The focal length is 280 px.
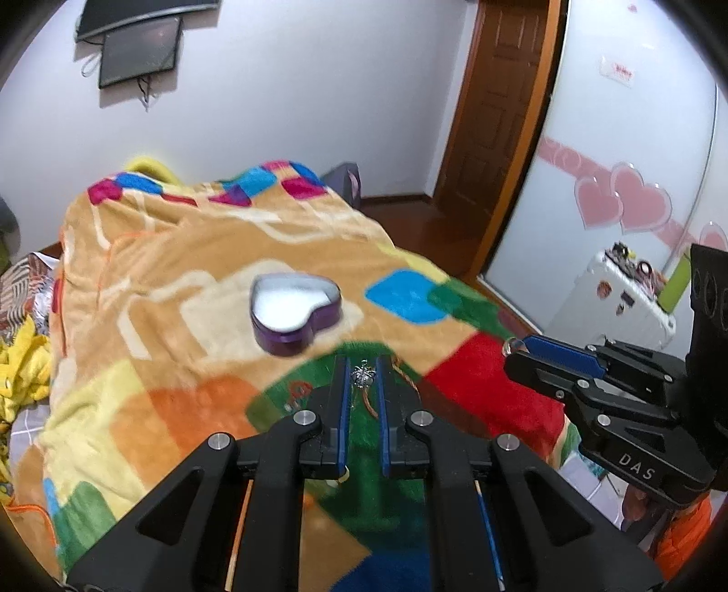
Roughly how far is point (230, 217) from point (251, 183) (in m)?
0.380

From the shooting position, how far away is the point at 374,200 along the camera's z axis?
6.684 feet

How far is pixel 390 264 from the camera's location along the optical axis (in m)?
0.401

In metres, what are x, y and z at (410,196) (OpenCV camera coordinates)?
(0.381, -0.806, 2.220)

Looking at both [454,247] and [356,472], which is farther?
[454,247]

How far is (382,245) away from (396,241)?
1.292m

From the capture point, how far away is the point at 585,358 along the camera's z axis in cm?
12.7

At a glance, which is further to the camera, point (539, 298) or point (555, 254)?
point (539, 298)

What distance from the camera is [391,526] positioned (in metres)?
0.140

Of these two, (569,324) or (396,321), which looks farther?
(569,324)

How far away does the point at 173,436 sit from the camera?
142 mm

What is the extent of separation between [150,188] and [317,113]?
1.161 metres

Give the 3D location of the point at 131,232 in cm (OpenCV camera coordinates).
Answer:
(-48.1, -12.5, 41.6)

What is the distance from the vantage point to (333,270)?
375mm

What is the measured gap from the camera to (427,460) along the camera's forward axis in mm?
65

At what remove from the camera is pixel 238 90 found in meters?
1.017

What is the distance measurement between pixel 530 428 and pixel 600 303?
65.4 cm

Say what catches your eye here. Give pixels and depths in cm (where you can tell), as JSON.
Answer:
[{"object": "small silver sparkly charm", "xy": [363, 376]}, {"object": "colourful patchwork fleece blanket", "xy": [146, 283], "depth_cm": 28.8}]
